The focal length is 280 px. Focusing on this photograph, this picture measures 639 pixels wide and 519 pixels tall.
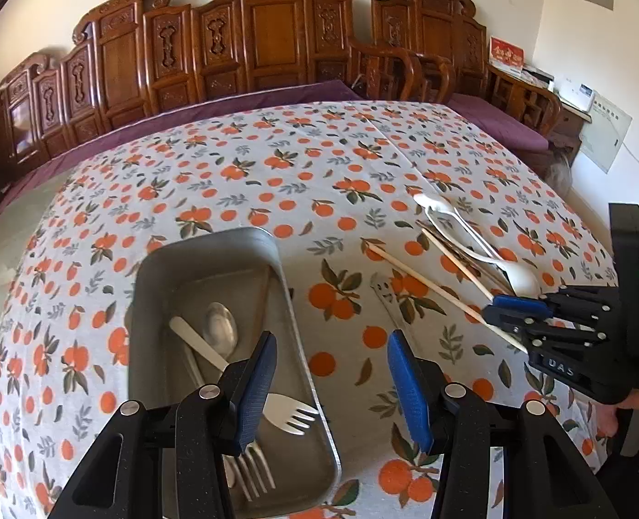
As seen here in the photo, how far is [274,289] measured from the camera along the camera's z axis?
25.3 cm

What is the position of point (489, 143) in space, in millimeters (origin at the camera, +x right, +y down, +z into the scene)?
(373, -263, 505)

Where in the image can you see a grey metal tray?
(284,285)

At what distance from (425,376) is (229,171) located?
0.39 metres

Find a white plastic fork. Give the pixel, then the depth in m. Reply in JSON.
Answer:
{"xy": [288, 411], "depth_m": 0.178}

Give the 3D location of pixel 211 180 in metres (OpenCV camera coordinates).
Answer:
(-0.157, -0.115, 0.377)

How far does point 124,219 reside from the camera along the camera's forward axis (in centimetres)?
32.7

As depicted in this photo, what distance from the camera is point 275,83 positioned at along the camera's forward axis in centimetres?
104.8

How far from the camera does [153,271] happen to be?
0.22 meters

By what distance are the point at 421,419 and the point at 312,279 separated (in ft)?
0.65

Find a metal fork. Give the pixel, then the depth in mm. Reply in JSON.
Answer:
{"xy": [254, 468], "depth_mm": 154}

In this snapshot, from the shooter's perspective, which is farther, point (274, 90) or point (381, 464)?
point (274, 90)

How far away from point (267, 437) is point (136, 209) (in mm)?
347

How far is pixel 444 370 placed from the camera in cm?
20.2

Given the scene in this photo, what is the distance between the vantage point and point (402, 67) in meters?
0.76

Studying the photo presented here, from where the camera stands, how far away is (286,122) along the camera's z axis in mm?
511

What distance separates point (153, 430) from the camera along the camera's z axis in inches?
2.45

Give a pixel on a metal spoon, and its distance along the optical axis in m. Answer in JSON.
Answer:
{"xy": [220, 324], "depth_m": 0.209}

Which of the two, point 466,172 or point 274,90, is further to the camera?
point 274,90

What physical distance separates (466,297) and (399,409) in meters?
0.13
